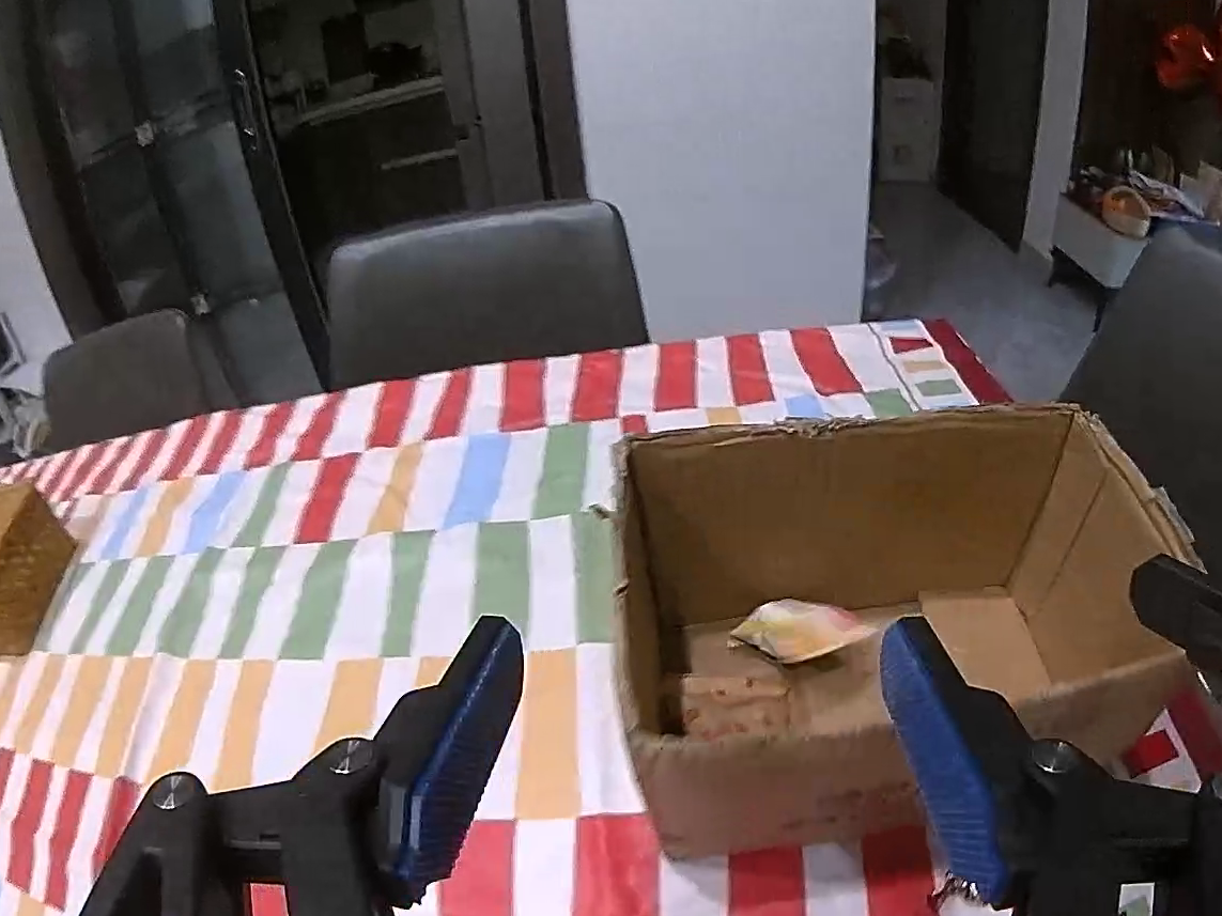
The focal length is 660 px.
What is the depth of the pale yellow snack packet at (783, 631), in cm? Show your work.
Actual size ~ 6.6 cm
Endpoints: (738, 624), (856, 643)
Size in pixels = sqrt((856 - 738)**2 + (643 - 624)**2) = 120 px
Distance = focal length * actual size / size in pixels = 660 * 6.6 / 120 = 36.3 cm
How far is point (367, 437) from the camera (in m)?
0.552
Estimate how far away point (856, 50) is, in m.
1.105
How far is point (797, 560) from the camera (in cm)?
34.5
